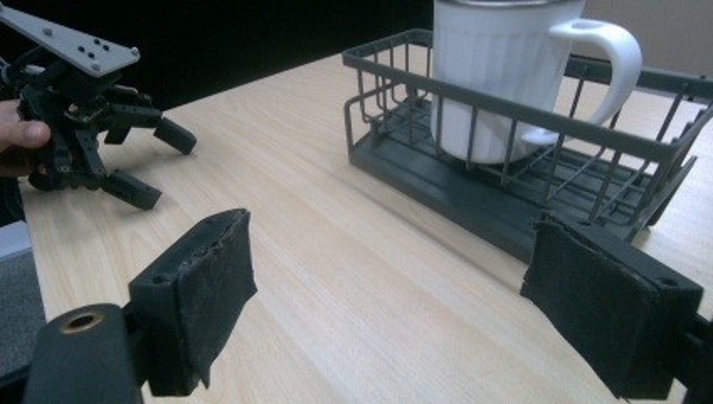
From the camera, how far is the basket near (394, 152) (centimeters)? Maybe 32.7 cm.
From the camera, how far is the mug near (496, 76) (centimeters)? Maybe 20.9 cm.
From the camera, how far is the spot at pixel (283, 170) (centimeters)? Maybe 35.6 cm.
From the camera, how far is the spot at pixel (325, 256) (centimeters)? Maybe 26.0 cm.
